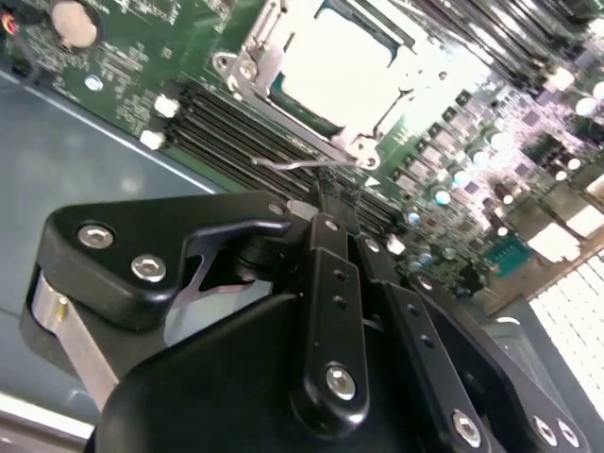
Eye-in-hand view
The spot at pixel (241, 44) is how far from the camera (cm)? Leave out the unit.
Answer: 18.0
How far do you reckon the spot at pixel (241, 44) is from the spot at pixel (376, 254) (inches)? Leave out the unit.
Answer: 5.0
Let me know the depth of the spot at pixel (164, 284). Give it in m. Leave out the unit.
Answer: 0.071
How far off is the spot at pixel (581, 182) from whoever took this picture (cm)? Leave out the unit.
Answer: 20.2
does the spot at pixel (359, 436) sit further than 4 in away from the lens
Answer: no
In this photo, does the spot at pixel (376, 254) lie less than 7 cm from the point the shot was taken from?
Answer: no
